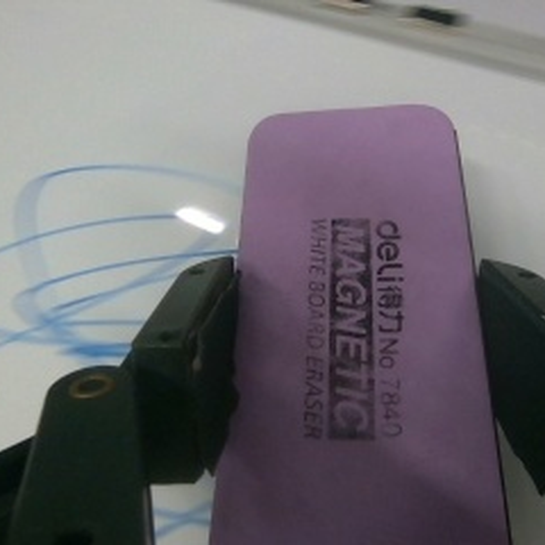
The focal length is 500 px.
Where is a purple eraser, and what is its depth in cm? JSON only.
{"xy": [362, 464], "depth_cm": 7.7}
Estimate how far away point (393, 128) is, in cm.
10.1
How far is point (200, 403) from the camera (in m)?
0.071
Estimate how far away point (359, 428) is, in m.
0.079
